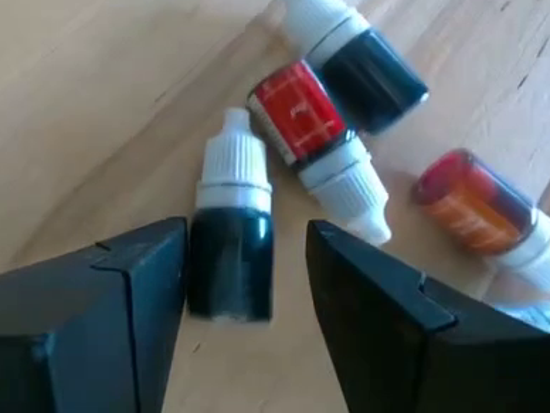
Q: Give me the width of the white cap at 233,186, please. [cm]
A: 1.4 cm
